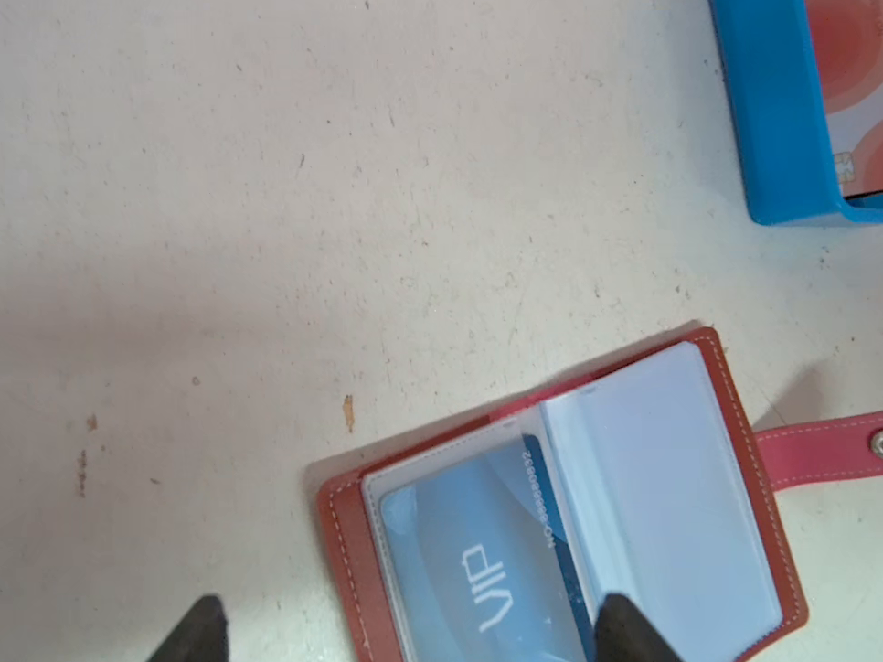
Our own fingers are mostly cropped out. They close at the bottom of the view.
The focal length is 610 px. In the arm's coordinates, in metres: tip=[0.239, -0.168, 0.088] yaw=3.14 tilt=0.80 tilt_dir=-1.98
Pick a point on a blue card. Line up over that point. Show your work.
Blue card: pixel (480, 629)
Spot straight below the gripper: (296, 561)
Error right in the picture ≈ 0.051 m
Error up in the picture ≈ -0.019 m
Picture right, in the arm's axes = (cos(yaw), sin(yaw)) = (cos(3.14), sin(3.14)) = (-1.000, 0.002)
Picture up, in the arm's axes = (-sin(yaw), cos(yaw)) = (-0.002, -1.000)
Move = error right · picture right + error up · picture up = 0.051 · (-1.000, 0.002) + (-0.019) · (-0.002, -1.000) = (-0.051, 0.019) m
Goal = tip + move = (0.239, -0.168) + (-0.051, 0.019) = (0.188, -0.149) m
Distance to move = √((-0.051)² + 0.019²) = 0.054 m
Lined up before moving (within 0.02 m)? 0.054 ≥ 0.02, so no
